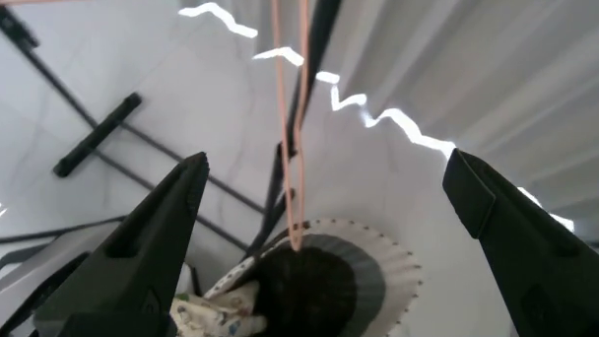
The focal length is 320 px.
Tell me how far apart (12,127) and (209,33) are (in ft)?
2.751

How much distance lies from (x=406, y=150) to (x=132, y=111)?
114.1 centimetres

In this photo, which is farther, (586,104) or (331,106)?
(331,106)

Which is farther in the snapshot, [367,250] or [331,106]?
[331,106]

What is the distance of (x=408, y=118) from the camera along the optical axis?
135.1 centimetres

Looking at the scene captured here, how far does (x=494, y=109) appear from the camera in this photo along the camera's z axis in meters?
1.054

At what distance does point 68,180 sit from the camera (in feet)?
3.667

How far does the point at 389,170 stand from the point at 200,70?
35.94 inches

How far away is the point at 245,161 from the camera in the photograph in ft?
4.119

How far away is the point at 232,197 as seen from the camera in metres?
1.195

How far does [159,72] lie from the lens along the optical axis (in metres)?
1.334

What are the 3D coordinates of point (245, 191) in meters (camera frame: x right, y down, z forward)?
(-0.204, 0.088, 1.213)

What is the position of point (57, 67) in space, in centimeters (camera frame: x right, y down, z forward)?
(-96.8, -40.5, 126.4)

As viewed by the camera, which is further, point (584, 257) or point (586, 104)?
point (586, 104)

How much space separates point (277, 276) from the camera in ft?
3.622

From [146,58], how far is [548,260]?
1.522 meters

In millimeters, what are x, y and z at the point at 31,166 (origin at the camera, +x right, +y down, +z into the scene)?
(-945, -9, 1112)

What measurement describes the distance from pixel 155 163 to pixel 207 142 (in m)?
0.207

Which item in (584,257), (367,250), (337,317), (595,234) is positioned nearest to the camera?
(584,257)

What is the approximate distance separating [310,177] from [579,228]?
1093 millimetres

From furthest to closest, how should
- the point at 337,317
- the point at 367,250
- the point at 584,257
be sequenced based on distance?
the point at 337,317 → the point at 367,250 → the point at 584,257

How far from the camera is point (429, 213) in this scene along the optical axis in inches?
50.92

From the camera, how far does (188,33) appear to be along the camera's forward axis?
4.657 feet
